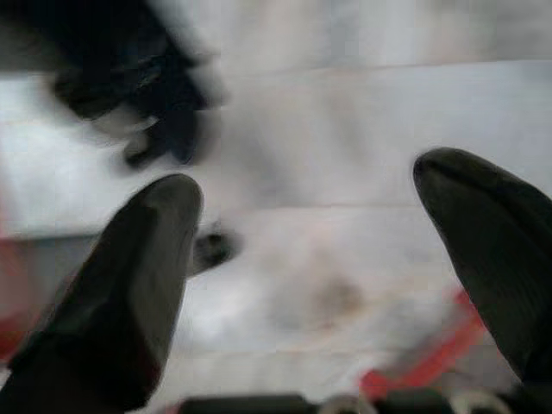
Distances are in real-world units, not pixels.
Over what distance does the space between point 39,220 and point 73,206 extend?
9.1 centimetres

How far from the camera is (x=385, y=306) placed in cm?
73.8

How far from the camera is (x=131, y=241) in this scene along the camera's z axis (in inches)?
2.63

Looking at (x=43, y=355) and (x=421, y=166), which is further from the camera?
(x=421, y=166)

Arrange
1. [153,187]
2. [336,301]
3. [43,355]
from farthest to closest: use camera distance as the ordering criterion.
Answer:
[336,301] > [153,187] > [43,355]

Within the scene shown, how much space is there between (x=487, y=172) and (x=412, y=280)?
2.384 feet

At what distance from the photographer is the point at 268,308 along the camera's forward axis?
29.94 inches

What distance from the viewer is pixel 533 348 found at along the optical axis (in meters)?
0.066

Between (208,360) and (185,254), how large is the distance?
74.4cm

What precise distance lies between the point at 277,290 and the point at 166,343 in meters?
0.687

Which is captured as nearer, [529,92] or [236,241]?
[236,241]

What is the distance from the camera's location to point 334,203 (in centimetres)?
76.4

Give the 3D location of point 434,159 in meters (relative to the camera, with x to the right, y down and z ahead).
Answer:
(0.043, -0.012, 0.095)

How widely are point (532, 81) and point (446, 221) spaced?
105.0cm

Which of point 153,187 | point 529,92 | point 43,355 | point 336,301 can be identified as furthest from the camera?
point 529,92

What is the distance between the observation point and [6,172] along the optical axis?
0.812 meters

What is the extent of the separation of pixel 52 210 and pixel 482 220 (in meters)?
0.908

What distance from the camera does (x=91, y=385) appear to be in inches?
2.68

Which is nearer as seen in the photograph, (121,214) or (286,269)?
(121,214)

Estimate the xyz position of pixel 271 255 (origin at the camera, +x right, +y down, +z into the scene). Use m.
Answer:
(-0.015, 0.111, 0.753)

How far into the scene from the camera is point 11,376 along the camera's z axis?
6.0 cm

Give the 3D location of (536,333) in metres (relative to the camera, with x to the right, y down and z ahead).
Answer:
(0.048, 0.024, 0.066)

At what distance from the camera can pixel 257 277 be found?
75.8cm
